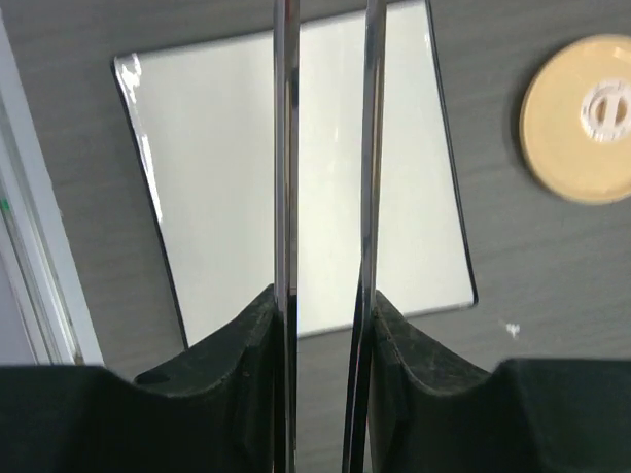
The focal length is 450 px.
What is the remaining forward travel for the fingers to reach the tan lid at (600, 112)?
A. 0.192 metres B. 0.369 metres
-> A.
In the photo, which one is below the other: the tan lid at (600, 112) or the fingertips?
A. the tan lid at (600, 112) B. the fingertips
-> B.
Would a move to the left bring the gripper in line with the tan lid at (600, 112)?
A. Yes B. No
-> B.
